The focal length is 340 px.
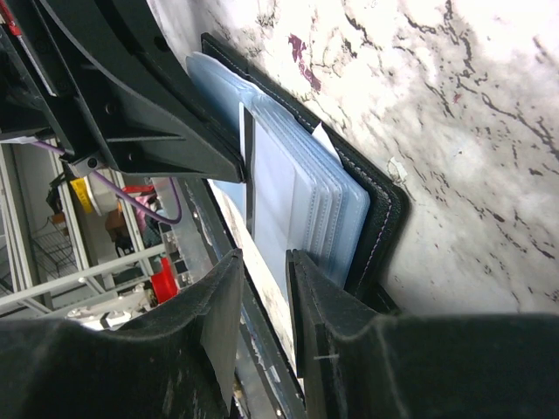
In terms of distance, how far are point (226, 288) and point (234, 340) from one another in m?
0.024

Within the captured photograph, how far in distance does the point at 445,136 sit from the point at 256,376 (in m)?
0.406

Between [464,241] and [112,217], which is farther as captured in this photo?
[112,217]

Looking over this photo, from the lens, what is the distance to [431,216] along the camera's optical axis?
0.302 ft

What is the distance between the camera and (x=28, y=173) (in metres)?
2.432

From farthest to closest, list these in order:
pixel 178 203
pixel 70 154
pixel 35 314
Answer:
pixel 35 314 > pixel 178 203 > pixel 70 154

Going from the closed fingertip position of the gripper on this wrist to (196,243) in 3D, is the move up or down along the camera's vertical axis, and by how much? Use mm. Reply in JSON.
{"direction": "down", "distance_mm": 30}

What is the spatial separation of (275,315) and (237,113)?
0.538 feet

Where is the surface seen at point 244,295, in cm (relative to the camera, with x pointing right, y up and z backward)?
(-3.9, -8.6, -35.4)

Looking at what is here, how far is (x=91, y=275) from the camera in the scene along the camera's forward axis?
2.037 metres

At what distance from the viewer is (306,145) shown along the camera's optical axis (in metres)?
0.123

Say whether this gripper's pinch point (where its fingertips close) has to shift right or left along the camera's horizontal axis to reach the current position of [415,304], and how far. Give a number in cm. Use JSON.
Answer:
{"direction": "right", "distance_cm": 4.9}

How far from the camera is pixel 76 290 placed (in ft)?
7.561

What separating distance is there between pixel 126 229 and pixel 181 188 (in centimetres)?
205.1

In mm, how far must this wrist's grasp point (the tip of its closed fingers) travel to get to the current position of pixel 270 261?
40

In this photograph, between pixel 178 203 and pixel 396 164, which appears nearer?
pixel 396 164

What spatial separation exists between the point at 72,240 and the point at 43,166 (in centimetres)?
72.9

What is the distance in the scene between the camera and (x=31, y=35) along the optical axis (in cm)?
15.1

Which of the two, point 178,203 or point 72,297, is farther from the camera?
point 72,297

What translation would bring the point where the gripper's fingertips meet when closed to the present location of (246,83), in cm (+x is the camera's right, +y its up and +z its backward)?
(-1.0, 7.8, -0.8)

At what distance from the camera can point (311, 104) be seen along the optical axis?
0.127 m

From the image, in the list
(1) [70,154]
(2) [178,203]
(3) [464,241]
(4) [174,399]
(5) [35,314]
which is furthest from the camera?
(5) [35,314]

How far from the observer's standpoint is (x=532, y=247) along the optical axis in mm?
70

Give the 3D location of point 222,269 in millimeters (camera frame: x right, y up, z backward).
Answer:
(-20, -19, -115)

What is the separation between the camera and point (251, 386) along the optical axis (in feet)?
1.505

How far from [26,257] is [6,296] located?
0.828 ft

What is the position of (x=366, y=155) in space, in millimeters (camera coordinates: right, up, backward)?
(27, 18, -108)
